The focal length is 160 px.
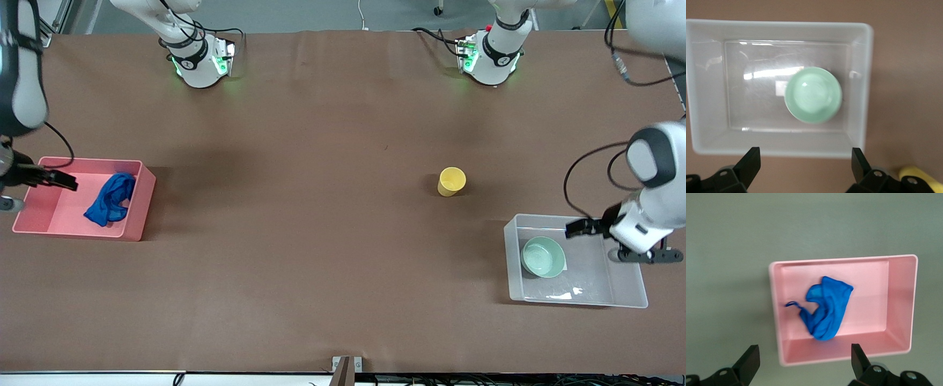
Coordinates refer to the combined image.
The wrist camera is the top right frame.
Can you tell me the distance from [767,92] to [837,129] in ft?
0.63

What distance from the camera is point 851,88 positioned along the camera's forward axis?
36.8cm

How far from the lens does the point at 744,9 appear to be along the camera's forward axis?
1.131 ft

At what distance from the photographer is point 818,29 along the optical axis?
280 millimetres

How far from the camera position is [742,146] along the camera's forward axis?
1.038 ft

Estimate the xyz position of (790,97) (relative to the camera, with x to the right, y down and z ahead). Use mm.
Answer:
(-59, -1, 366)

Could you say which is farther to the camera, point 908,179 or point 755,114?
point 755,114

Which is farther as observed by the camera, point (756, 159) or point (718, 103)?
point (718, 103)

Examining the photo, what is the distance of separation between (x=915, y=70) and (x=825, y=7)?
25.4cm

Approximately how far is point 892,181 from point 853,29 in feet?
0.80

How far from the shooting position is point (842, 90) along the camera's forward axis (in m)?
0.37

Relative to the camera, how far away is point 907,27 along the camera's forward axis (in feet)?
1.16

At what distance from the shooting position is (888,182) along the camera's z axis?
99 millimetres

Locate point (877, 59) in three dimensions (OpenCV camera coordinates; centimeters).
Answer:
(14.5, -9.0, 36.3)

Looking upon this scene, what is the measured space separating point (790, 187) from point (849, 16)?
448 millimetres

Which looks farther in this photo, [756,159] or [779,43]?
[779,43]

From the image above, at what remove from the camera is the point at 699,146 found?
298 mm
